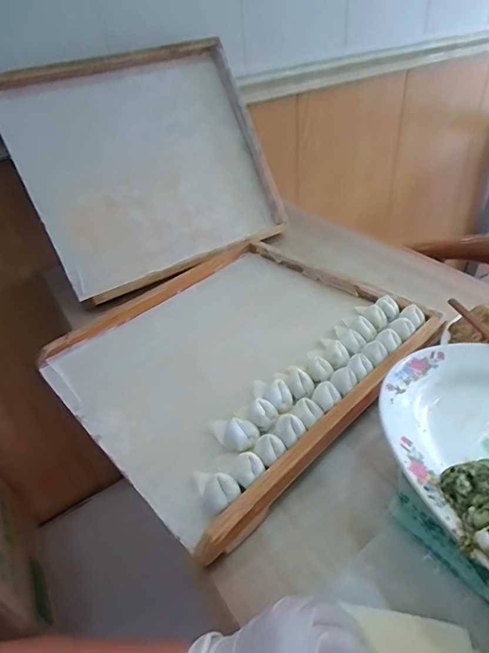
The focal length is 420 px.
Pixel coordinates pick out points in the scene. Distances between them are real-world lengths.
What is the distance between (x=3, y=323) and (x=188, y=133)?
588 mm

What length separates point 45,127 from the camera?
0.91 m

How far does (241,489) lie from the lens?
16.39 inches

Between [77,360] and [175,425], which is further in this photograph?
[77,360]

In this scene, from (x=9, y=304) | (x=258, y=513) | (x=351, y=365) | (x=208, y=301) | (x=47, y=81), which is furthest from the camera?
(x=9, y=304)

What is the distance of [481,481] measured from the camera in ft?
1.02

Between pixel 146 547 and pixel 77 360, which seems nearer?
pixel 77 360

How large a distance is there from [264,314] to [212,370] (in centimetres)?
13.6

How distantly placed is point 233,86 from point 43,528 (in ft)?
4.28

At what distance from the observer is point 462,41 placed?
129.2 cm

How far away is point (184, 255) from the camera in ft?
2.83

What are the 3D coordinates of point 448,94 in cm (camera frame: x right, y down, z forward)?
(66.0, -75.1, 135.8)

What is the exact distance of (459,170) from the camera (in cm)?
157.1

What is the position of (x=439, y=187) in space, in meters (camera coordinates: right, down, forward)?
(0.723, -0.516, 1.556)

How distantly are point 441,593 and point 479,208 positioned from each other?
5.883ft

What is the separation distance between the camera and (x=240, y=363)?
605mm

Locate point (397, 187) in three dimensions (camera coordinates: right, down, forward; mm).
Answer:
(536, -485, 1469)

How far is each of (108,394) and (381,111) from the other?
1.16 meters

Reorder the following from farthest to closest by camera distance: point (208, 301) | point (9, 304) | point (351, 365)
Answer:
point (9, 304)
point (208, 301)
point (351, 365)

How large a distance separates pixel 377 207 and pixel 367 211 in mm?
44

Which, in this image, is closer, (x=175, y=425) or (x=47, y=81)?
(x=175, y=425)

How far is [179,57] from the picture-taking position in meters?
0.85

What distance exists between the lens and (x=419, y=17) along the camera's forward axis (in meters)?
1.18
